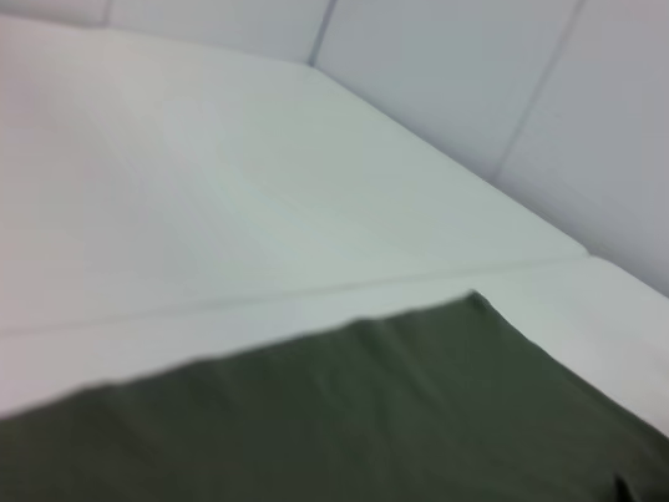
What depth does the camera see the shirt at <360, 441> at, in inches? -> 17.7
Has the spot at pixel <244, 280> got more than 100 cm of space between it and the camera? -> nope
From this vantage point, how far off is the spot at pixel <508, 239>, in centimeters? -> 88.6
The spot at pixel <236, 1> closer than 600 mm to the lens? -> nope
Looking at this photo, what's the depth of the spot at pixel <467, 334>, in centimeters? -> 60.7
